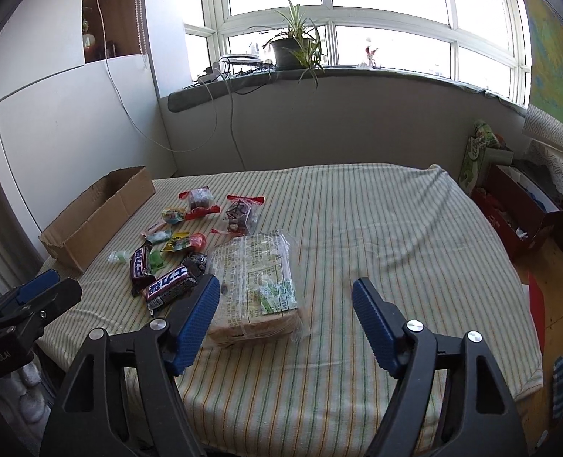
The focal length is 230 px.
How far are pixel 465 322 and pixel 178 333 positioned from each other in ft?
0.77

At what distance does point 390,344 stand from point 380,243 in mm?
202

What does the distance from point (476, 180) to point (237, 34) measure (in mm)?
1499

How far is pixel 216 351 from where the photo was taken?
0.17 meters

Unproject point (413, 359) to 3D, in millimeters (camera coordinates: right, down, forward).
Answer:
(41, 41, 53)

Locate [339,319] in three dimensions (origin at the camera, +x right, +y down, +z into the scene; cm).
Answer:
(5.1, 8.2, 18.7)

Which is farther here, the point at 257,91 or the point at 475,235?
the point at 257,91

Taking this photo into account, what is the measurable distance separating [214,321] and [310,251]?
135 mm

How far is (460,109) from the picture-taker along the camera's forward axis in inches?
21.19

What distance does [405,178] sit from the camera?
0.35m

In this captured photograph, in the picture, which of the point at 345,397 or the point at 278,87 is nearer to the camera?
the point at 345,397

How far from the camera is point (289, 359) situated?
0.16 metres

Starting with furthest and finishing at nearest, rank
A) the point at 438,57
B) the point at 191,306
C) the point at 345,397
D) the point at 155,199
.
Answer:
the point at 438,57 > the point at 155,199 > the point at 345,397 > the point at 191,306

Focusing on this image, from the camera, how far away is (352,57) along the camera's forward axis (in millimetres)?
1053

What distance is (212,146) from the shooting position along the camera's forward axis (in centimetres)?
76.6

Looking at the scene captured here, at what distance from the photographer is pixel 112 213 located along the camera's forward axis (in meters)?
0.32

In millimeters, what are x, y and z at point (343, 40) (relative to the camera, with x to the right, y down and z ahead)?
(376, -1140, 990)

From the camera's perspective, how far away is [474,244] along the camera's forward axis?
214mm

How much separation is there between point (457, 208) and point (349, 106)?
0.51m

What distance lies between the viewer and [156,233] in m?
0.31

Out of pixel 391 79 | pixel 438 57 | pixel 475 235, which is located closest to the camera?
pixel 475 235

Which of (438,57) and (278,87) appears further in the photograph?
(438,57)

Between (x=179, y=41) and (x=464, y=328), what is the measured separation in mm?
1240
